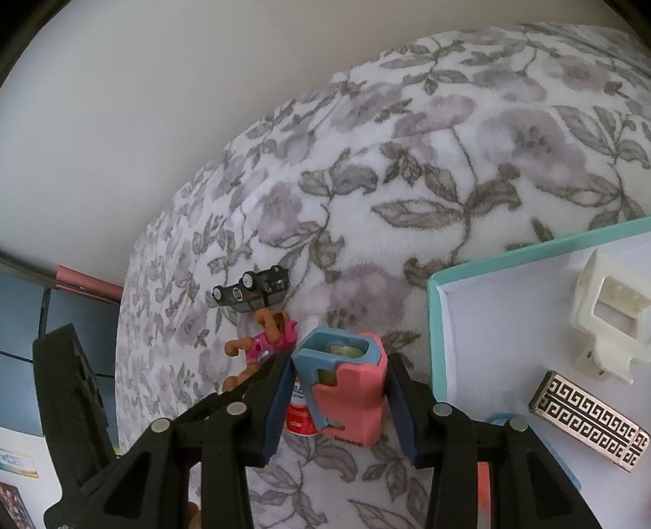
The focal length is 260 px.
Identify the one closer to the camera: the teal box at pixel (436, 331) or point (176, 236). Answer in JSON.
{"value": "teal box at pixel (436, 331)"}
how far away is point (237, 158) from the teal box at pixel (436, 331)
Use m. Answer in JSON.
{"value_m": 0.340}
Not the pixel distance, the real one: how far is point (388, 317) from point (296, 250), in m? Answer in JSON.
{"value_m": 0.092}
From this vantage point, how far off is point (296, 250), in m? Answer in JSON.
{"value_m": 0.204}
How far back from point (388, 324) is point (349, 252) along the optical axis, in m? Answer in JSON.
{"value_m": 0.030}
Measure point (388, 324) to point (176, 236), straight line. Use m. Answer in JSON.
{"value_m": 0.395}
